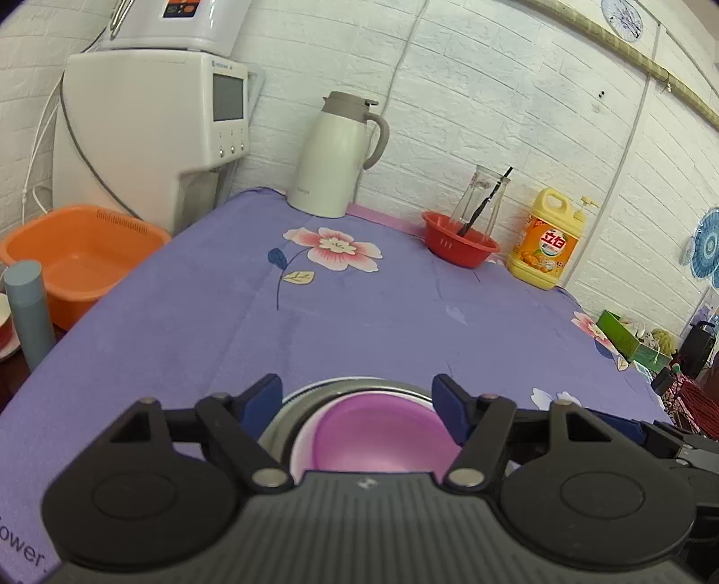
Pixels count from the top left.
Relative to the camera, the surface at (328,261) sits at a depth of 47.4 cm.
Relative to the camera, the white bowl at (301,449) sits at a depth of 13.5 cm.
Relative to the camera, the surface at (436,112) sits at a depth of 67.1 cm.
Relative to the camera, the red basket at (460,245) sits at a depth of 63.1 cm.
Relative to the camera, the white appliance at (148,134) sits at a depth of 45.6 cm.
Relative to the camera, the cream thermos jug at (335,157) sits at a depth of 59.7 cm.
